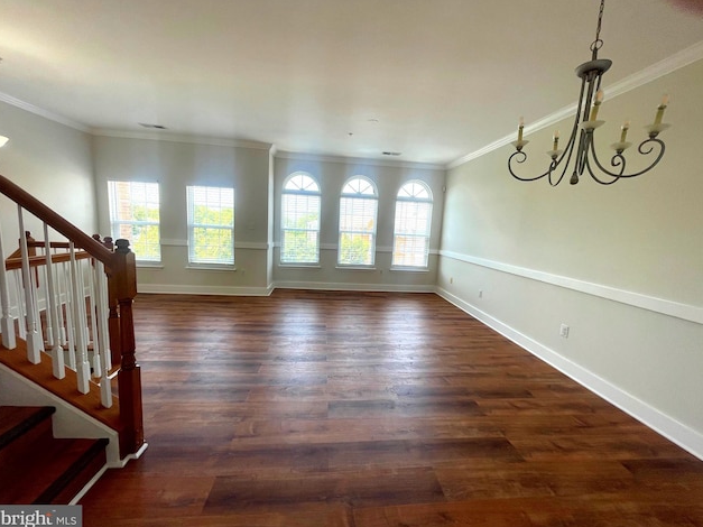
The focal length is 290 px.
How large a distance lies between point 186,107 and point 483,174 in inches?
167

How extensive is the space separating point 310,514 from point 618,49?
342 centimetres

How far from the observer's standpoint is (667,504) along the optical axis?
5.01ft

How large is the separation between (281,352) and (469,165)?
435 cm

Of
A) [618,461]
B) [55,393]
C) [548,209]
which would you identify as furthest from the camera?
[548,209]

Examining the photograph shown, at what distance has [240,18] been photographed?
74.1 inches

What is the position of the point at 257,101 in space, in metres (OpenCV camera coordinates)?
(-1.03, -1.78, 3.20)

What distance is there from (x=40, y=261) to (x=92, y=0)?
5.47 feet

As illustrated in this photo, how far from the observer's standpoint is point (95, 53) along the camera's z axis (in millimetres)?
2381

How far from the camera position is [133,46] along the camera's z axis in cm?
226

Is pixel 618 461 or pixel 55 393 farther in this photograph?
pixel 618 461

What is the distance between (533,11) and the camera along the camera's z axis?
5.54ft

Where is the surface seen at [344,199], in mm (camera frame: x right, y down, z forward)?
(-131, -1285, 5791)

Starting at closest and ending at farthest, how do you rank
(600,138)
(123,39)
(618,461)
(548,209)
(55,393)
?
(55,393)
(618,461)
(123,39)
(600,138)
(548,209)

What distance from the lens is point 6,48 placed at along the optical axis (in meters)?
2.38

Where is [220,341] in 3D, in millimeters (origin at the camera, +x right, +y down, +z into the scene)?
(-1470, 875, 3260)

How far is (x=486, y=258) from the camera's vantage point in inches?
174

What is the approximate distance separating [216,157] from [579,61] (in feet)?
16.0

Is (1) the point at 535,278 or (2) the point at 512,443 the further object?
(1) the point at 535,278

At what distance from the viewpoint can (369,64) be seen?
2332 millimetres

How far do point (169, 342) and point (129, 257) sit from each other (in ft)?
6.50

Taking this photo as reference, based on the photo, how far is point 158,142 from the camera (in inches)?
189

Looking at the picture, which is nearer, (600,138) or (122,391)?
(122,391)
